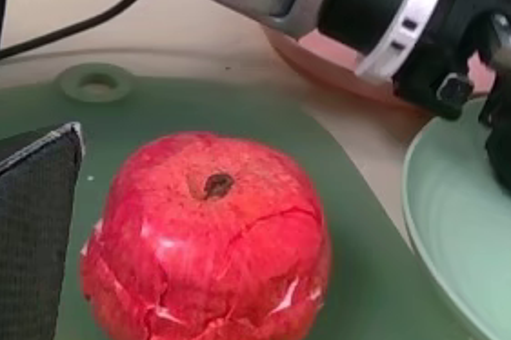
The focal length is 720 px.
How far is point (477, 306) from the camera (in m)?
0.265
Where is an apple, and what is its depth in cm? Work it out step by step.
Position in the image: (206, 255)
Edge pixels: (102, 219), (316, 310)
Size in pixels = √((316 − 102)² + (310 − 219)²) = 233 px
Physical size ≈ 6.7 cm
Depth = focal length × physical size ÷ size in pixels = 720 × 6.7 ÷ 233 = 20.7 cm
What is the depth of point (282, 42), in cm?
39.2
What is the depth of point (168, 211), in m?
0.196
